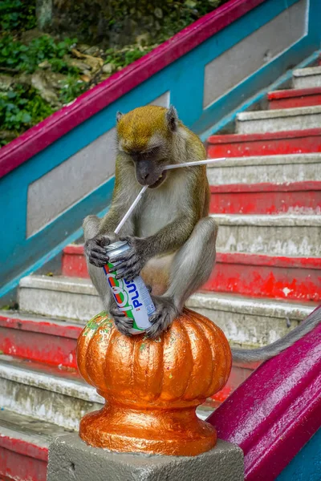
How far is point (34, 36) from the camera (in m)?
7.637
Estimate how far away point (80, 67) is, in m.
6.758
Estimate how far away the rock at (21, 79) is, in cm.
656.2
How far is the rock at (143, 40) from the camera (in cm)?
735.9
